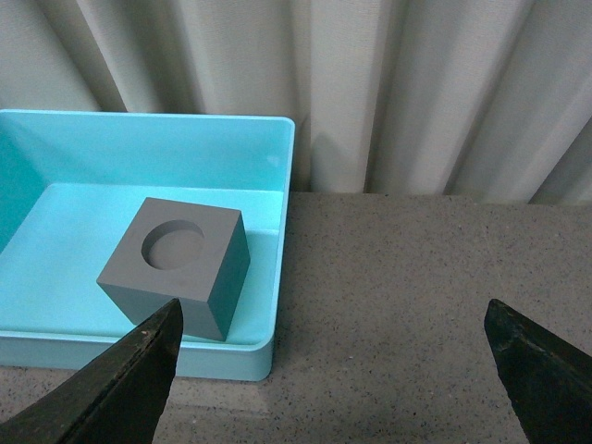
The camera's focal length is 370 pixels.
> Distance of the spot at pixel (471,321) from camera < 30 inches?
Yes
> Distance of the round-recess cube at (175,268) from camera < 9 inches?
No
> Distance of the spot at pixel (346,314) from camera < 20 inches?
Yes
> Distance of the pale pleated curtain at (369,93) from camera < 30 inches?
Yes
> Distance of the spot at pixel (260,37) from camera < 17 inches?
Yes
> Distance of the spot at pixel (513,80) from camera < 7 inches?
No
